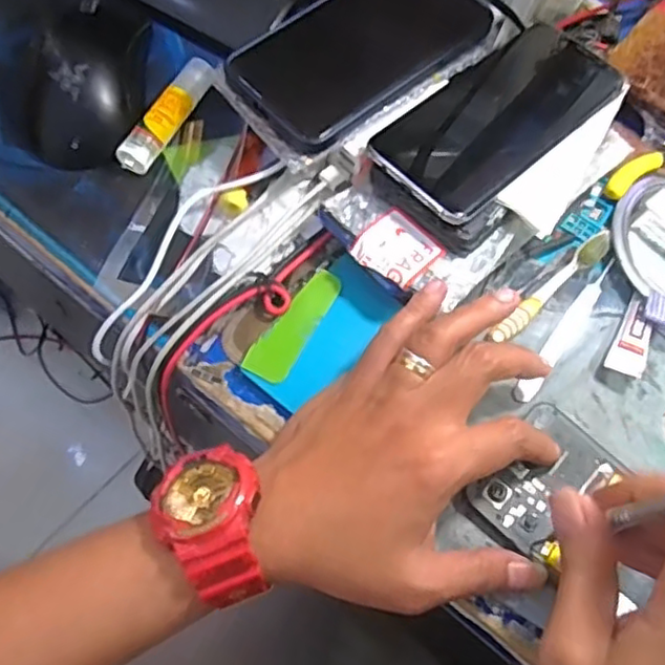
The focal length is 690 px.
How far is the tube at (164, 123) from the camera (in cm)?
43.0
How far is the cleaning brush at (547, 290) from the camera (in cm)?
40.1
